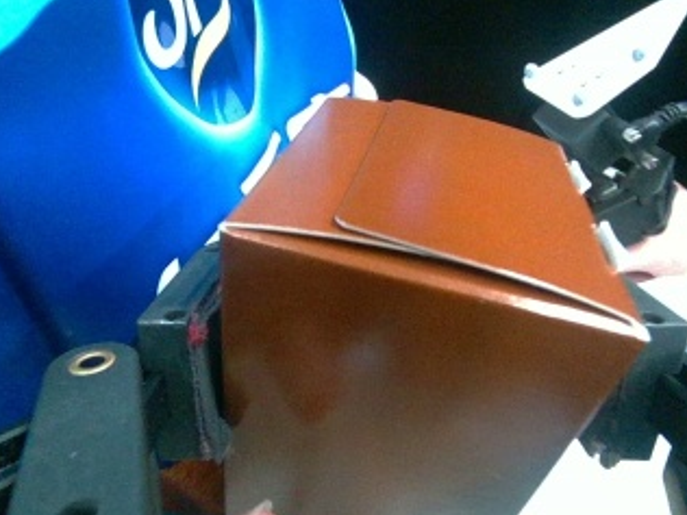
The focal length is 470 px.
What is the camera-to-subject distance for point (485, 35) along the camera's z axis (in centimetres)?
68.6

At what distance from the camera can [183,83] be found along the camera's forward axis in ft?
0.308

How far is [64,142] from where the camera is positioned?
0.214ft

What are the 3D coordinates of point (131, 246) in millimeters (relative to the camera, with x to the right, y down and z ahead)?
(-36, -2, 80)

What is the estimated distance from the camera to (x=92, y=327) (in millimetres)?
74

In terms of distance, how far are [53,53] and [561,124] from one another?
22.3 cm

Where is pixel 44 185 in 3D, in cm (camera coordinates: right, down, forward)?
(-4.0, -1.0, 6.3)

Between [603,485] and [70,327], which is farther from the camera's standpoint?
[603,485]

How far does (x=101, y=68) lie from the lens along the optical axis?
0.071m

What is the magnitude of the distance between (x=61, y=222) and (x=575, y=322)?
0.070m

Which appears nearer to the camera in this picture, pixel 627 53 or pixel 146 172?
pixel 146 172

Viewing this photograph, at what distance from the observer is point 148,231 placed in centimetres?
8.3

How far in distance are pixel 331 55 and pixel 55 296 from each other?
126mm

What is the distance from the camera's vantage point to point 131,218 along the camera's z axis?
0.079 metres

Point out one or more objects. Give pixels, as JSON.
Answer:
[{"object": "brown box", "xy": [407, 322]}]

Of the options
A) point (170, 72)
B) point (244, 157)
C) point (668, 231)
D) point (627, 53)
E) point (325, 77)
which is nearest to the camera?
point (170, 72)

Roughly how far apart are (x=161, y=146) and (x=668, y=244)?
26.0 centimetres

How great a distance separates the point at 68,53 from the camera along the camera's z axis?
0.065 meters
